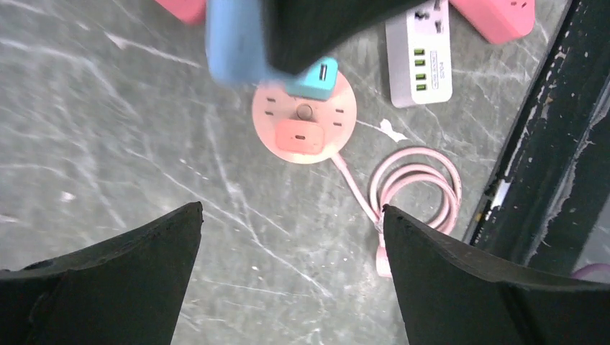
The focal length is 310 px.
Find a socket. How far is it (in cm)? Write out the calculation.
Position in the image: (418, 29)
Endpoints: (387, 55), (449, 52)
Span in the image = sqrt((449 - 387)^2 + (55 - 52)^2) = 62 px
Physical span ≈ 5.7 cm
Distance from the camera = focal length * physical span / span in the image = 310 * 5.7 / 62 = 28.5 cm
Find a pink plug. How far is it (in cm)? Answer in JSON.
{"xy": [503, 18], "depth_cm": 27.9}
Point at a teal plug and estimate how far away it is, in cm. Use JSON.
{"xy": [312, 86], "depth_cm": 24.7}
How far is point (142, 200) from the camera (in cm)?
34.1
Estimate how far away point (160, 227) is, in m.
0.109
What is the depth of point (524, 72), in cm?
32.2
